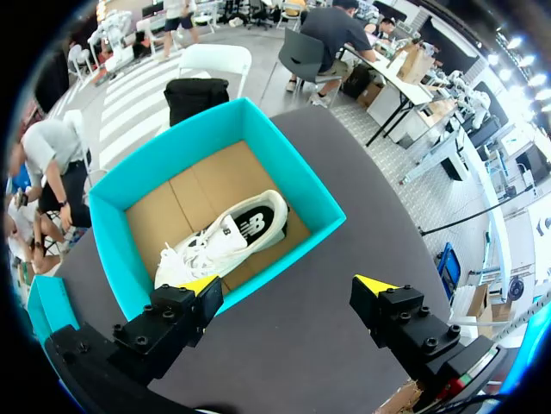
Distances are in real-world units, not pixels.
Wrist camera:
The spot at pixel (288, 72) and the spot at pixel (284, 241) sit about 228.5cm from each other.
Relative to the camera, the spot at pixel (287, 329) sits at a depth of 32.3cm.
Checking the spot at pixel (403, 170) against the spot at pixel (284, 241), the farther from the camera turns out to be the spot at pixel (403, 170).
